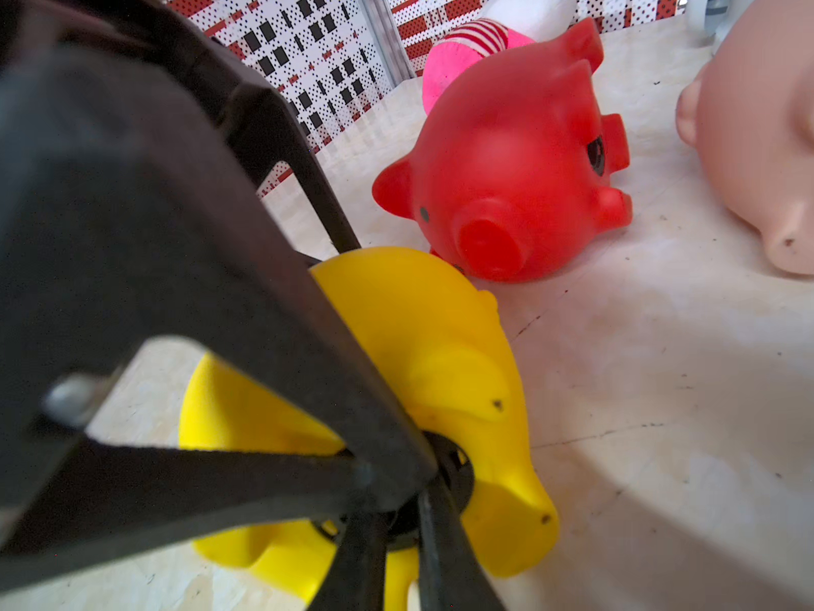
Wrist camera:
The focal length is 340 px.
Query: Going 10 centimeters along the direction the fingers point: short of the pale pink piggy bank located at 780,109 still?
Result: no
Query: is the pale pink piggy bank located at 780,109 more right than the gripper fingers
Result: yes
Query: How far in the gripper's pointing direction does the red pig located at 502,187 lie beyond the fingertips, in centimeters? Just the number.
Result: 9.1
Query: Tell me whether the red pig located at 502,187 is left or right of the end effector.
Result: right
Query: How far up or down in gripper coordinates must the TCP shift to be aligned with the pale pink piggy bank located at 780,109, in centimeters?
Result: 9.0 up
